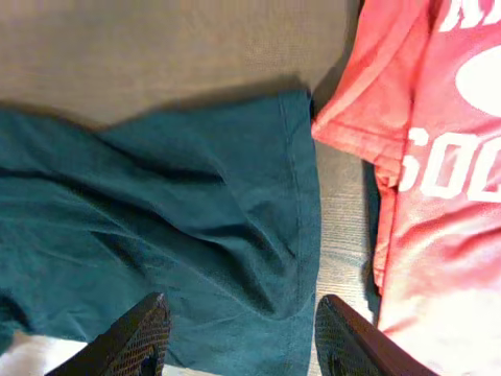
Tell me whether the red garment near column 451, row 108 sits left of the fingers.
No.
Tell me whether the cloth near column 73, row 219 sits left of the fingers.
Yes.
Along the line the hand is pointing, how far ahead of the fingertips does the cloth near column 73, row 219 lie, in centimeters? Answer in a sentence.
Along the gripper's pointing direction, the cloth near column 73, row 219 lies ahead of the fingertips by 26.9 cm.
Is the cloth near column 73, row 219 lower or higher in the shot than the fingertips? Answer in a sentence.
In the shot, the cloth near column 73, row 219 appears higher than the fingertips.
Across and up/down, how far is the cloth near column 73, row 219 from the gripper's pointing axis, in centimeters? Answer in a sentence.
Move the gripper 19.7 cm to the left and 12.7 cm down.
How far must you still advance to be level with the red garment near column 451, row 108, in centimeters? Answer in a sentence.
Measured along the approach axis, the fingertips are short of the red garment near column 451, row 108 by 18.5 cm.
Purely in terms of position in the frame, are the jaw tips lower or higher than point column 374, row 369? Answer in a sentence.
The jaw tips are higher in the frame.
